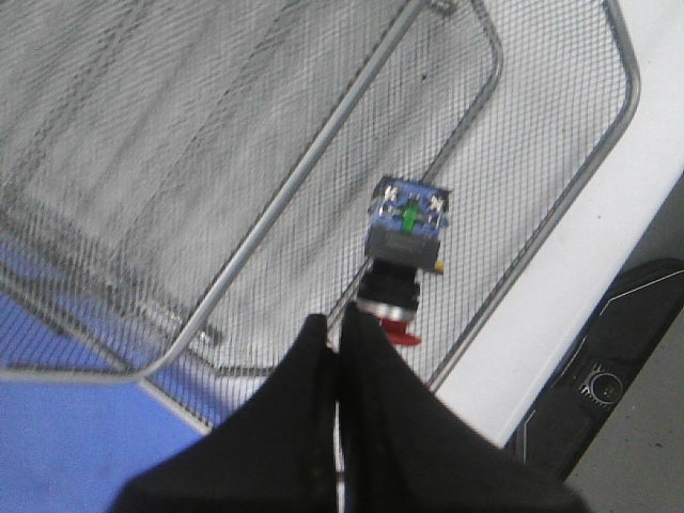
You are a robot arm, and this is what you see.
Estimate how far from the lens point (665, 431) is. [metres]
0.742 metres.
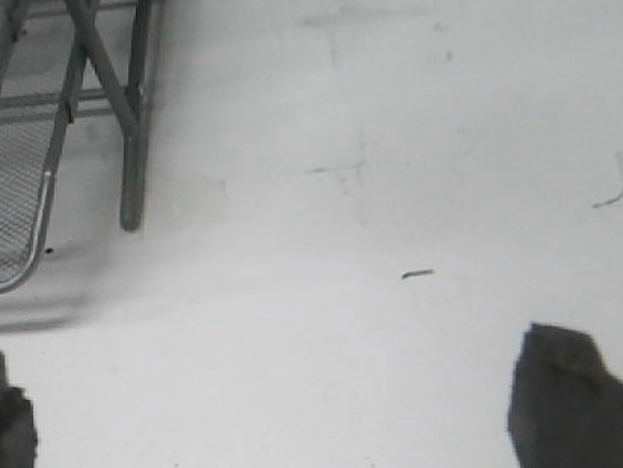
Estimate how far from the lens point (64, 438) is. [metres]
0.349 metres.
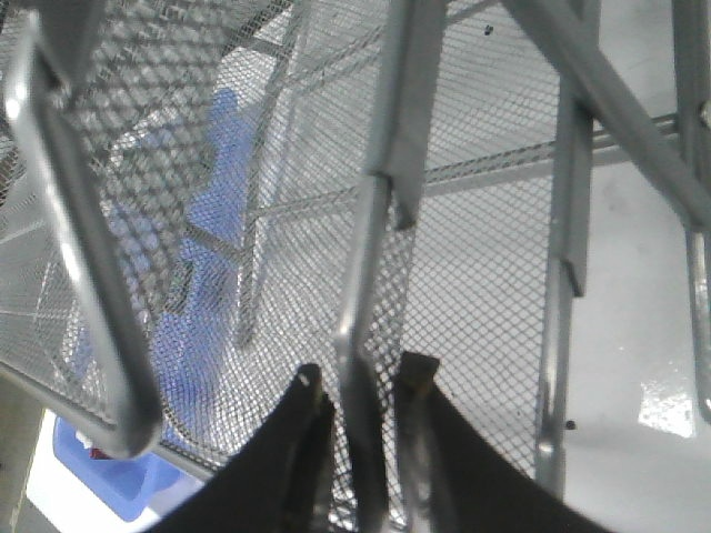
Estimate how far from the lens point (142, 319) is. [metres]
0.099 metres.
